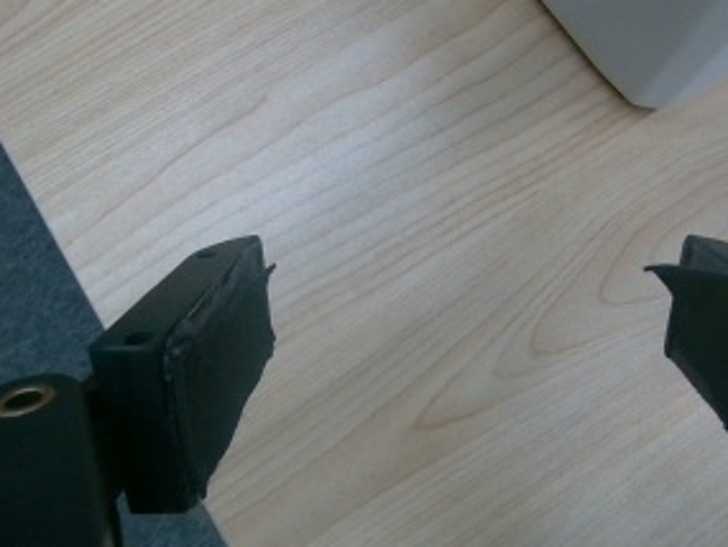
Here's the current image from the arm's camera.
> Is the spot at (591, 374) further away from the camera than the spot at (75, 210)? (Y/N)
N
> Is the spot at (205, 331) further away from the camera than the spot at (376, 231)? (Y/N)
N
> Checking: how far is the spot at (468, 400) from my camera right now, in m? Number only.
0.184
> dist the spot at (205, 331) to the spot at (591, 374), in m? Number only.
0.143
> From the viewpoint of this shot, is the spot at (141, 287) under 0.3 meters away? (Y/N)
Y
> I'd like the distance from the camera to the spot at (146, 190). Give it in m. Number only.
0.211
